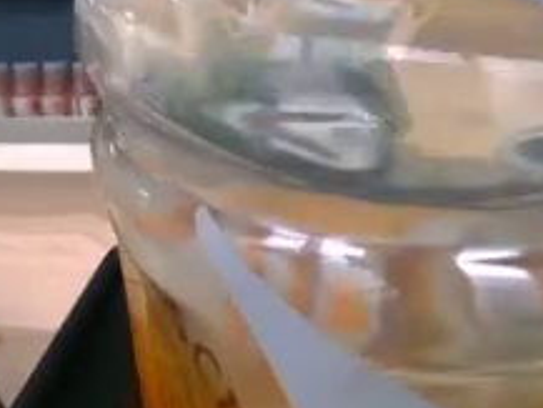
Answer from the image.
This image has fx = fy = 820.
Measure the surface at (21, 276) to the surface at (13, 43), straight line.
163.9 centimeters
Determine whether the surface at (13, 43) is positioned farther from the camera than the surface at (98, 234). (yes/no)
yes
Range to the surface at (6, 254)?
67.2 centimeters
